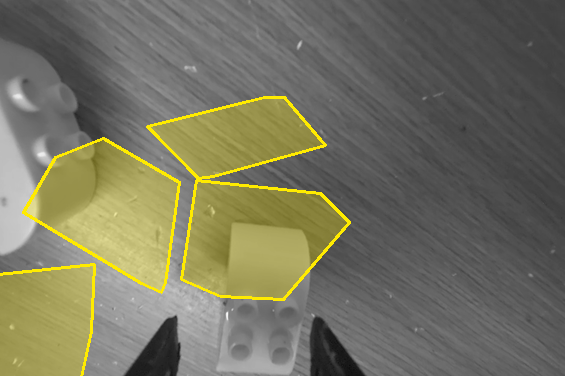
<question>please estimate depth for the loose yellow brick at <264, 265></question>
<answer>Around 0.097 m.</answer>
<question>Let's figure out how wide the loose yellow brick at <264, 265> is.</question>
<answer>Around 0.030 m.</answer>
